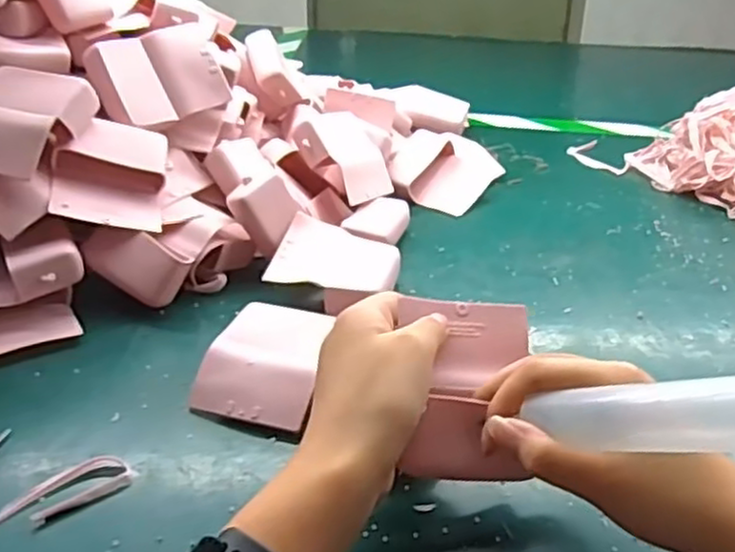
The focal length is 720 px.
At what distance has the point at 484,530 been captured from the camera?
14.03 inches

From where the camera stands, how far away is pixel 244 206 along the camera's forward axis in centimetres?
52.0

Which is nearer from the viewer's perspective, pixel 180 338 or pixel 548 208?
pixel 180 338

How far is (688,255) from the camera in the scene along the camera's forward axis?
1.926 ft

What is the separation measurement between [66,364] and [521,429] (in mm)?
292

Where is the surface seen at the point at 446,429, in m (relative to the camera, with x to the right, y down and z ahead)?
(0.039, 0.073, 0.349)

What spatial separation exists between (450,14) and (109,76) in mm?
1655

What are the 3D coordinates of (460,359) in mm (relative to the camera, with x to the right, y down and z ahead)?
(49, 43, 372)

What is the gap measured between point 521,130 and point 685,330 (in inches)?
16.32

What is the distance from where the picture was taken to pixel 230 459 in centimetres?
39.8

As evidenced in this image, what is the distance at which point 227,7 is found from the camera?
1720 mm

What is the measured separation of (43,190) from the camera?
488 mm

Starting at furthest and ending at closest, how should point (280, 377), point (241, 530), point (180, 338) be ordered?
point (180, 338), point (280, 377), point (241, 530)

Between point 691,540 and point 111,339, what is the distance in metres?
0.36

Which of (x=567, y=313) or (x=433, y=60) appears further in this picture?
(x=433, y=60)

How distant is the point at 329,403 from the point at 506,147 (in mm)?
547

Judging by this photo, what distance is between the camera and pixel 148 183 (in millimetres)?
531

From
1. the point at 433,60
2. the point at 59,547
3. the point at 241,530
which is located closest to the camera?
the point at 241,530

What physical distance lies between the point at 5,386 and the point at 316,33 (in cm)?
161.2

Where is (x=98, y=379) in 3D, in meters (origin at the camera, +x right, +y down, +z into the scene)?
(-0.157, 0.060, 0.452)

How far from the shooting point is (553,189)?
69.7cm

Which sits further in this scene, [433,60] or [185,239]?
[433,60]

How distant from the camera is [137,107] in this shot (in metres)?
0.54
